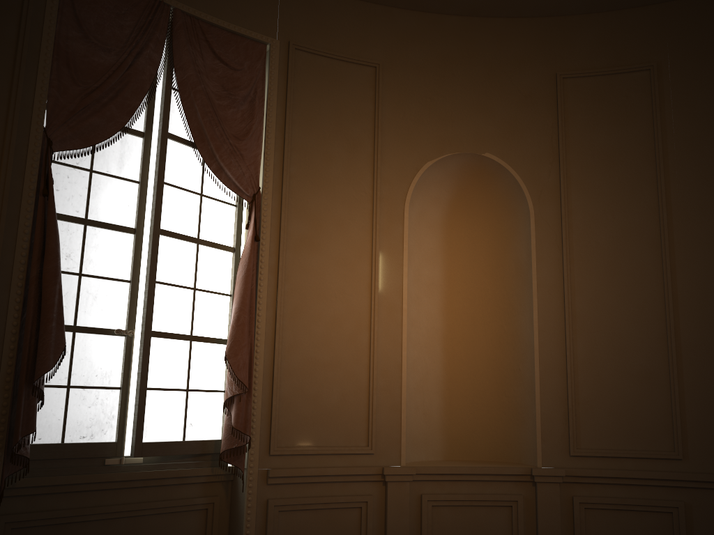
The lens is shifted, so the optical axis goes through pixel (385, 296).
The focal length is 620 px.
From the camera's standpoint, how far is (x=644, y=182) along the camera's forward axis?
4408 millimetres

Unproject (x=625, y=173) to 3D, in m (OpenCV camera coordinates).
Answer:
(1.73, -0.88, 4.45)

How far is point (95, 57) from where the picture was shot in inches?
136

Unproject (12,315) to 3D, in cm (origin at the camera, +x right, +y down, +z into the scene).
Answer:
(-182, 9, 302)

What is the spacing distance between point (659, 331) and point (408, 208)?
1.95 m

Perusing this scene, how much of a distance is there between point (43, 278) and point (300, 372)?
1590 millimetres

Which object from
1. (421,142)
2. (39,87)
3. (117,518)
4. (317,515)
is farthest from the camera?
(421,142)

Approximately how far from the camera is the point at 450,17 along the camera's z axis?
15.6 feet

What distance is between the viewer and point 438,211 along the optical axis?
490 cm

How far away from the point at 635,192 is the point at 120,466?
12.5 feet

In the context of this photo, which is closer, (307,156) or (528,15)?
(307,156)

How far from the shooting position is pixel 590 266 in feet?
14.4

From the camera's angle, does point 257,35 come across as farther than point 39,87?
Yes

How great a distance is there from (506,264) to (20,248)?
322 centimetres

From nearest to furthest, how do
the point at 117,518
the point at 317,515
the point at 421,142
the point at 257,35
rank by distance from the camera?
the point at 117,518 < the point at 317,515 < the point at 257,35 < the point at 421,142

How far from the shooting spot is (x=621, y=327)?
4.28m

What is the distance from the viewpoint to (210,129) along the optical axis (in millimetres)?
3886

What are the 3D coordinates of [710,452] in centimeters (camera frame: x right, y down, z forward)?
(210, 101, 398)

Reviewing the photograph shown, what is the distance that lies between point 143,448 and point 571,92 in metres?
3.83

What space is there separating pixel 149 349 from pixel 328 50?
245 cm

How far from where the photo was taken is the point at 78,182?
357 centimetres

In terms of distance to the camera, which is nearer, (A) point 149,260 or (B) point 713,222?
(A) point 149,260

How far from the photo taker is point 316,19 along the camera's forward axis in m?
4.45
